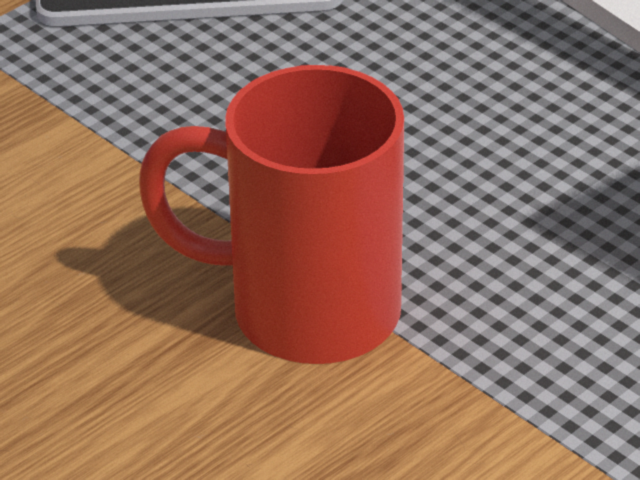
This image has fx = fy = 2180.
The distance separating the mug at (x=301, y=220) and point (x=561, y=429) is roughly 12.6 cm.
From where the picture was taken, the mug at (x=301, y=220) is about 79.5 cm away.
From where the picture was taken, point (x=274, y=264) is about 81.3 cm away.
Seen from the camera, point (x=561, y=429) lies at a depth of 81.3 cm.
Looking through the camera, point (x=119, y=112) is about 96.5 cm away.
distance from point (x=376, y=177) to point (x=358, y=447) is roughly 10.1 cm
In camera coordinates, point (x=376, y=177) has a depth of 79.2 cm.
Point (x=259, y=164) is at a depth of 78.6 cm.
